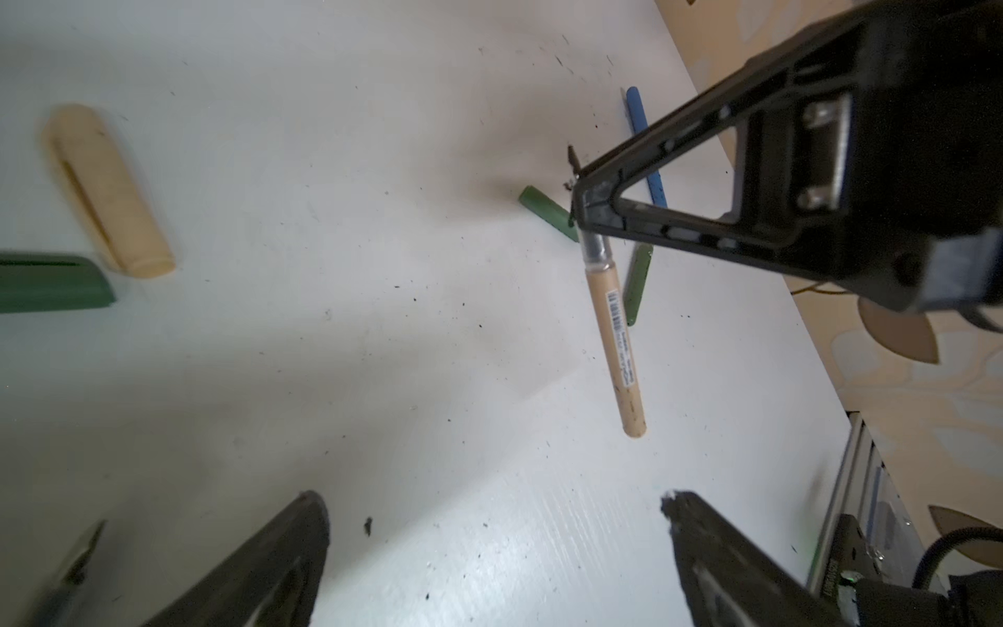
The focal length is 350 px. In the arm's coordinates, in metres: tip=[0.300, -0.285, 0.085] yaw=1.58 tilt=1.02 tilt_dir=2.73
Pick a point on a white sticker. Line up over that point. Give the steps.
White sticker: pixel (614, 303)
Where the gripper would land: (404, 504)
Gap right in the image ≈ 0.047 m
Gap up in the image ≈ 0.067 m
Image right, in the arm's axes = (cos(yaw), sin(yaw)) = (cos(1.58), sin(1.58)) = (-0.009, 1.000)
Image up, in the arm's axes = (-sin(yaw), cos(yaw)) = (-1.000, -0.009)
Move = gap right × image right + gap up × image up = 0.047 × (-0.009, 1.000) + 0.067 × (-1.000, -0.009) = (-0.067, 0.046) m
Goal = tip + move = (0.300, -0.285) + (-0.067, 0.046) = (0.233, -0.239) m
Length of the move = √((-0.067)² + 0.046²) = 0.081 m
Lined up to begin with (within 0.02 m)? 0.081 ≥ 0.02, so no
